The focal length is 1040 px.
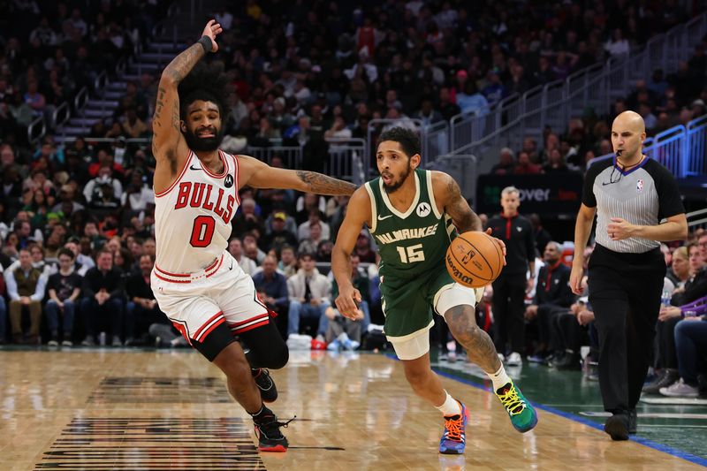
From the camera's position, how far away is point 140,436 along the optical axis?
6.48m

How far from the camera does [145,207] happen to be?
17797 mm

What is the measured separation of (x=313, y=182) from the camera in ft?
20.8

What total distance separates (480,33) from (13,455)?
61.3 feet

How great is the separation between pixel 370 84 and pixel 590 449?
1615cm

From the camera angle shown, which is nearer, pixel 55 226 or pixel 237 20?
pixel 55 226

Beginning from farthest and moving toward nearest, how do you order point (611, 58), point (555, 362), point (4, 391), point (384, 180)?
point (611, 58) → point (555, 362) → point (4, 391) → point (384, 180)

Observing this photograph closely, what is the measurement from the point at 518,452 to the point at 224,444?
5.78 ft

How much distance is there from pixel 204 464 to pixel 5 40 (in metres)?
21.4

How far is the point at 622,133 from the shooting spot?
6875mm

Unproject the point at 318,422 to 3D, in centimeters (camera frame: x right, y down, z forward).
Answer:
(-25, 132, 732)

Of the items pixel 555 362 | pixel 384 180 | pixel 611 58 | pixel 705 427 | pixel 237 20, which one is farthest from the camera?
pixel 237 20

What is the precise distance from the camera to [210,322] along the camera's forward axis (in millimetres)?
5852

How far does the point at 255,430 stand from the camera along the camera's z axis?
611cm

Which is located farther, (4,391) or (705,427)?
(4,391)

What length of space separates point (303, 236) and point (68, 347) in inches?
176

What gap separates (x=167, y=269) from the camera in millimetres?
5957

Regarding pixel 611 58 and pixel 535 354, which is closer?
pixel 535 354

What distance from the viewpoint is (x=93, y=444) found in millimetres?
6207

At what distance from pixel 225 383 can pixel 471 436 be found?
12.0 feet

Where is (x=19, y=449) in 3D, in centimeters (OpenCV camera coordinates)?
(-192, 123, 598)

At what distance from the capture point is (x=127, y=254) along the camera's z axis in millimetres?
15445

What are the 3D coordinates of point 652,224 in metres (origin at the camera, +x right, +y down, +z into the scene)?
(1.99, -0.07, 6.93)
